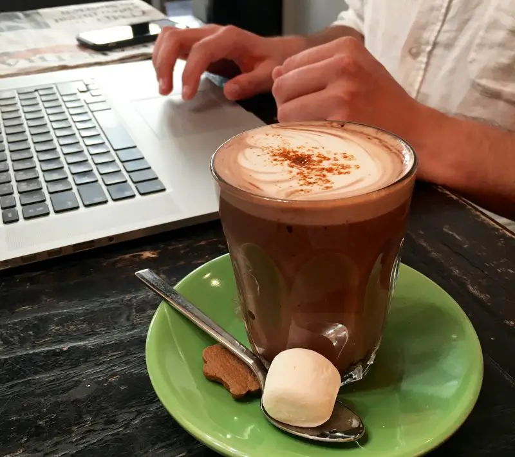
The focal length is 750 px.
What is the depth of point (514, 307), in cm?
33.0
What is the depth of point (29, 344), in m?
0.316
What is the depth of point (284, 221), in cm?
27.2
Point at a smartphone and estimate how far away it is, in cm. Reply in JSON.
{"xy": [123, 35], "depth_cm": 76.4}
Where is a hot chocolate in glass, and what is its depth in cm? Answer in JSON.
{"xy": [315, 235], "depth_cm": 27.4}
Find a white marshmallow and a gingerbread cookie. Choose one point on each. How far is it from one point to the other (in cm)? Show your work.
White marshmallow: at (301, 388), depth: about 27.1 cm
Gingerbread cookie: at (228, 371), depth: about 29.6 cm
Difference across the image: about 2.7 cm
Depth difference = 29.6 - 27.1 = 2.5 cm
Total distance = sqrt(difference across the image^2 + depth difference^2) = sqrt(2.7^2 + 2.5^2) = 3.7 cm
